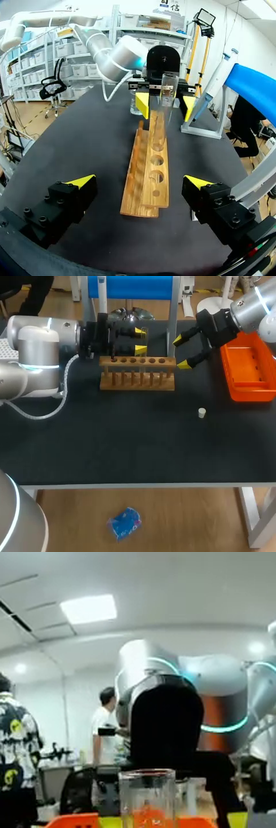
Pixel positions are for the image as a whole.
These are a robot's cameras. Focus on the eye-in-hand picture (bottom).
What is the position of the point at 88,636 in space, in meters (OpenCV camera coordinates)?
(-0.692, -0.792, 3.857)

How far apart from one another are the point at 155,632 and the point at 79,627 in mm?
1061

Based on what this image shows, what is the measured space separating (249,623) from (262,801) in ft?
9.254

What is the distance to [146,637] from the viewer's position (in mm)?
4069

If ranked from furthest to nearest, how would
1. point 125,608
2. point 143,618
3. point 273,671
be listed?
1. point 143,618
2. point 125,608
3. point 273,671

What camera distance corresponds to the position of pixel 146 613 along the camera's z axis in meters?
3.509

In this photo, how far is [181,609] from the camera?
347.0 centimetres

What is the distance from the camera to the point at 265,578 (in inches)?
103.51

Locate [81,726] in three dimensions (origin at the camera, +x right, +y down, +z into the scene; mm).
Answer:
(-1081, 689, 5199)

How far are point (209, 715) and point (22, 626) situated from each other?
335.6cm

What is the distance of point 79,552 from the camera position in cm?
215.2

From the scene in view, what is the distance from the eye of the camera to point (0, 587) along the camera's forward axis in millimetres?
2342

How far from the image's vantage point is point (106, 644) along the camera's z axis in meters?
4.203

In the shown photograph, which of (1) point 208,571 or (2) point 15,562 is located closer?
(2) point 15,562

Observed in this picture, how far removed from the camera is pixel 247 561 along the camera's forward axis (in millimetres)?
2359

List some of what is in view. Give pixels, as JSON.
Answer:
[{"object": "clear test tube", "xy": [150, 823]}]

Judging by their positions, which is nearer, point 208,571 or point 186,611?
point 208,571

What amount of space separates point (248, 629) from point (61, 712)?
3.704 metres
